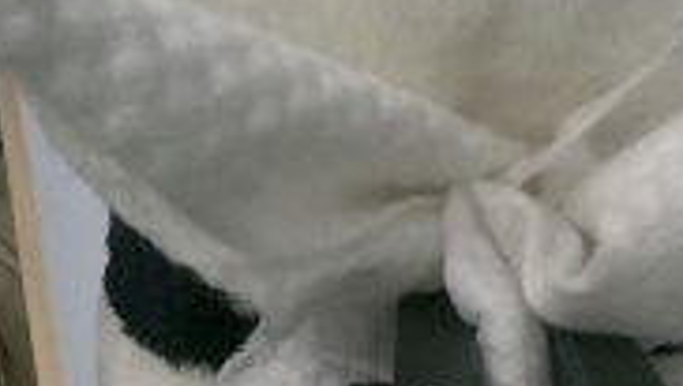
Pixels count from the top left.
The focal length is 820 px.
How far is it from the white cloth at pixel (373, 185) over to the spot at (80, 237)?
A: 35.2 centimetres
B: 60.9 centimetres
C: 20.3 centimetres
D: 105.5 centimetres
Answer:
C
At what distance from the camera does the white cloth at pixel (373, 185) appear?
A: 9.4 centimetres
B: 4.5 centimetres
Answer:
A
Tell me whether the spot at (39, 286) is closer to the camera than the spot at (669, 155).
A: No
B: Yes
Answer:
A
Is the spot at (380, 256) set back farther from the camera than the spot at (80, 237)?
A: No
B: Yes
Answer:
A
